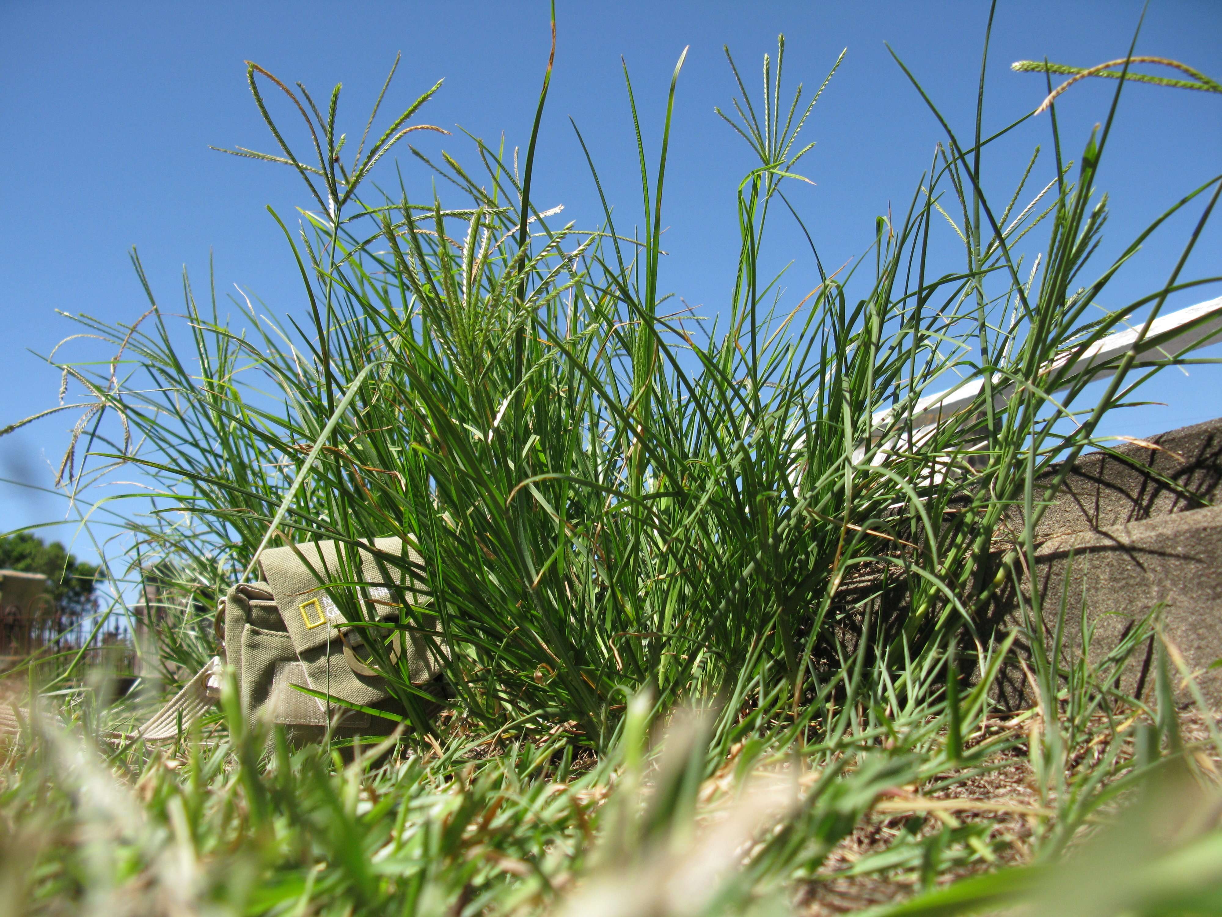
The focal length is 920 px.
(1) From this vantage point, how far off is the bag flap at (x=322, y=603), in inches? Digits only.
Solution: 24.8
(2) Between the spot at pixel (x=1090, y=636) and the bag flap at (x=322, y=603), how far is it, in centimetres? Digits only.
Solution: 47.7
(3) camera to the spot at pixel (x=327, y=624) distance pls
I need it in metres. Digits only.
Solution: 0.617
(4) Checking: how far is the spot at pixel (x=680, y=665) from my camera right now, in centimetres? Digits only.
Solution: 52.4
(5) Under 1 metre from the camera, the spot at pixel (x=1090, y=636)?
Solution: yes
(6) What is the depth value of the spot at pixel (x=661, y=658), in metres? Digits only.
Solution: 0.530
